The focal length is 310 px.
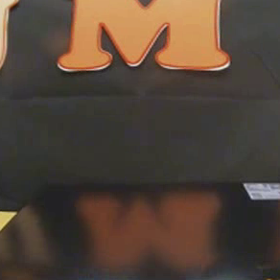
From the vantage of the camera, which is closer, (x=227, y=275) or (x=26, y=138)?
(x=227, y=275)

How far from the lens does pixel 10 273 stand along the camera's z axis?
0.655ft

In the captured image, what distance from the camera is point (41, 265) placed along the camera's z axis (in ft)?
0.70

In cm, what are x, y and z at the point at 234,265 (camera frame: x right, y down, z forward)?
(6.8, 10.4, 20.5)

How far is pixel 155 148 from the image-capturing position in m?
0.79

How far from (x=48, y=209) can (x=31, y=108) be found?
1.860 feet

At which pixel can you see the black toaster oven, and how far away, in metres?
(180,236), 0.254 metres

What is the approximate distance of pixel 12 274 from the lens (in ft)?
0.65

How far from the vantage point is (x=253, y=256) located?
21.4 cm

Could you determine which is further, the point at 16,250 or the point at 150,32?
the point at 150,32

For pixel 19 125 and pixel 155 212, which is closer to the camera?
pixel 155 212

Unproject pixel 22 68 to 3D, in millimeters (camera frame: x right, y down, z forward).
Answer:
(-320, -228, 794)

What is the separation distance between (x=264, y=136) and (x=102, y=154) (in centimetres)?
41.9

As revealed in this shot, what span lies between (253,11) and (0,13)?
2.211 feet

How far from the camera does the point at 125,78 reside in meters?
0.76

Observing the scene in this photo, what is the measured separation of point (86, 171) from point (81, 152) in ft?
0.19

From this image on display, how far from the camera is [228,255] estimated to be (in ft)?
0.72

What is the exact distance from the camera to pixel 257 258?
210mm
